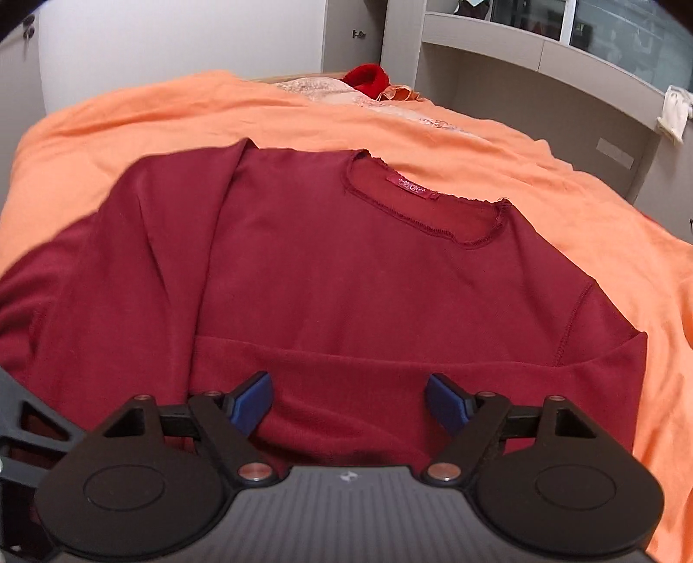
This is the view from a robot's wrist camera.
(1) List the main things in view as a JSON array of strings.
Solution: ["dark red garment", "orange bedding", "black and grey gripper with blue tips", "bright red cloth", "pale patterned fabric", "grey and white furniture", "small white item hanging at the right"]
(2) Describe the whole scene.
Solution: A dark red garment lies partly folded on rumpled orange fabric, with its neckline facing away from the camera. A black and grey gripper with two blue tips reaches in from the bottom edge. Behind are a bright red cloth, some pale patterned fabric and grey and white furniture.
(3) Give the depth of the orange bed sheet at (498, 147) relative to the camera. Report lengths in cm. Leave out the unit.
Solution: 43.4
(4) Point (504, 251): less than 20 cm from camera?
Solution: No.
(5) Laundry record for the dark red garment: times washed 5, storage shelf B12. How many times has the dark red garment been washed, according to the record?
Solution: 5 times
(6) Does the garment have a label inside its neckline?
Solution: Yes, there is a small label inside the neckline.
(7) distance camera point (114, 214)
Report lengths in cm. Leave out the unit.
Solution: 21.6
